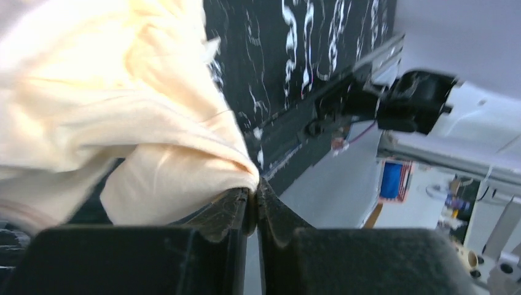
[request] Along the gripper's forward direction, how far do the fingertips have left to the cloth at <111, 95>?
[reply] 35 millimeters in the pointing direction.
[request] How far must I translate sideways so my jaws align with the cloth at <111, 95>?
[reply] For the cloth at <111, 95>: 78 millimeters to the left.
